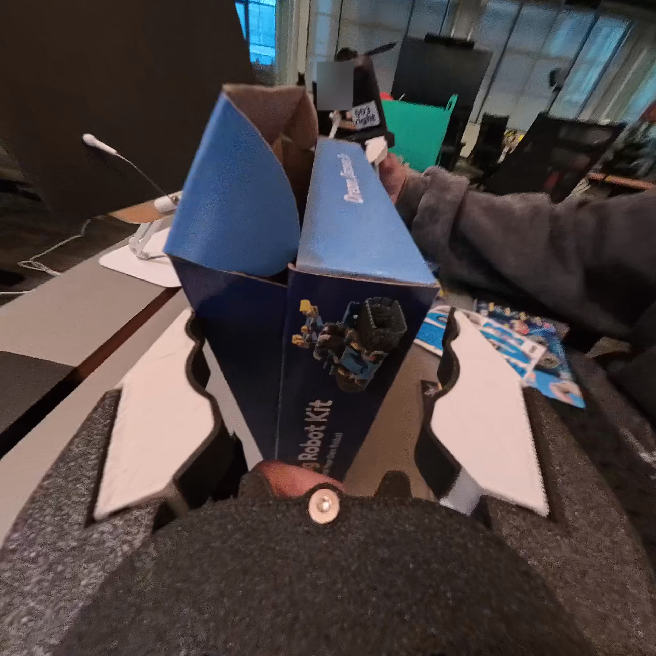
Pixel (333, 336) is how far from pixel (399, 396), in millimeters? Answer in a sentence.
The 3D distance between pixel (399, 396) and pixel (333, 336) comes to 247 millimetres.

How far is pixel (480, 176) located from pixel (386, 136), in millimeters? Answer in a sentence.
Pixel (386, 136) lies at a distance from pixel (480, 176) of about 4818 millimetres.

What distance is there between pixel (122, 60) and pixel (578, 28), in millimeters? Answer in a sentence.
Between pixel (122, 60) and pixel (578, 28), the distance is 7774 millimetres.

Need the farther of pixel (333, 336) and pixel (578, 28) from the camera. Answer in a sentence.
Of pixel (333, 336) and pixel (578, 28), the more remote from the camera is pixel (578, 28).

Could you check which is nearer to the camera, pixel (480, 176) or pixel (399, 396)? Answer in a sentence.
Of pixel (480, 176) and pixel (399, 396), the shallower in depth is pixel (399, 396).

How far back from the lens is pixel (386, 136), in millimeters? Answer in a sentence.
The depth of pixel (386, 136) is 368 millimetres.

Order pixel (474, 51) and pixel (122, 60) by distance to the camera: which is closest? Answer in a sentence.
Between pixel (474, 51) and pixel (122, 60), the one more in the foreground is pixel (122, 60).

